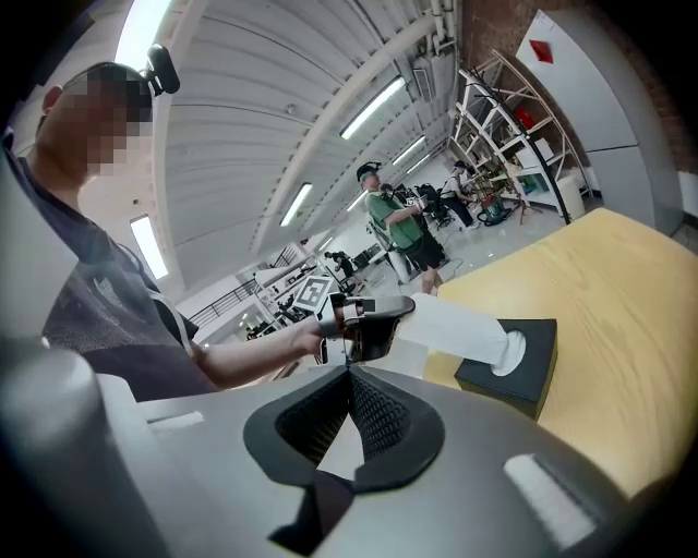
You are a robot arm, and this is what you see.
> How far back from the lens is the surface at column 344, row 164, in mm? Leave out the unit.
3281
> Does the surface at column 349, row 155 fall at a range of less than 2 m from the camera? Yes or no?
No.
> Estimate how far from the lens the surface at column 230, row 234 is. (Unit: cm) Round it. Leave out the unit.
276
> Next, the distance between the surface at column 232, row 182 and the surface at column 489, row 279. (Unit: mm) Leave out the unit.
2829
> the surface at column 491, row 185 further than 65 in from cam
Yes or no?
Yes.
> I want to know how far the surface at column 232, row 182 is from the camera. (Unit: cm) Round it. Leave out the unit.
180
